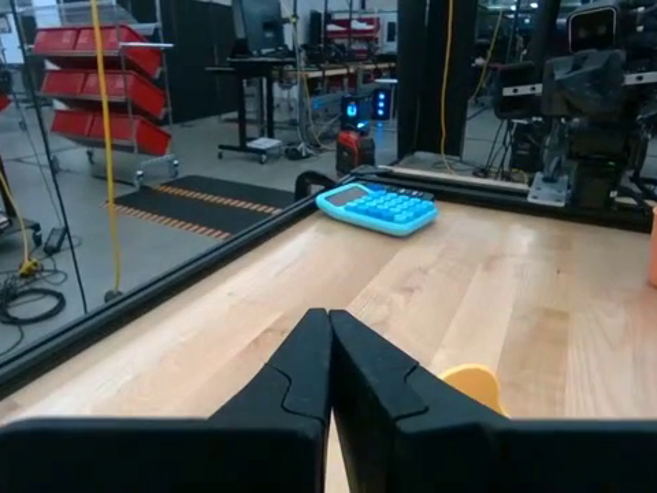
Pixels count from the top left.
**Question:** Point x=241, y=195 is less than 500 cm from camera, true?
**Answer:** Yes

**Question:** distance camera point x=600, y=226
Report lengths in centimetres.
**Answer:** 65.0 cm

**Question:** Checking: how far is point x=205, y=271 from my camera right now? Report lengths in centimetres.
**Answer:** 48.2 cm

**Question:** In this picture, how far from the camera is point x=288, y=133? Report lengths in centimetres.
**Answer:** 522.1 cm

